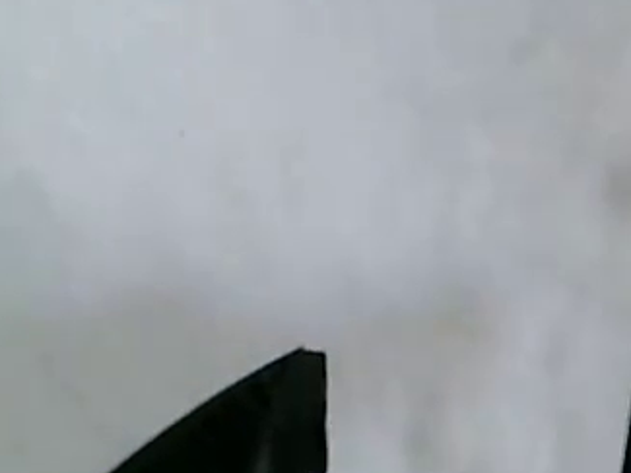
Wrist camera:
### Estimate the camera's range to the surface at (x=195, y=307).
16.4 cm

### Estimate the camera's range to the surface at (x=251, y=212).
16.6 cm

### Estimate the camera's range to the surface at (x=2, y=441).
16.3 cm

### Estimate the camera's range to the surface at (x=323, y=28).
17.2 cm

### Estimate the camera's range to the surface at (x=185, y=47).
17.4 cm

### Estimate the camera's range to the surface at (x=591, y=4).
16.8 cm

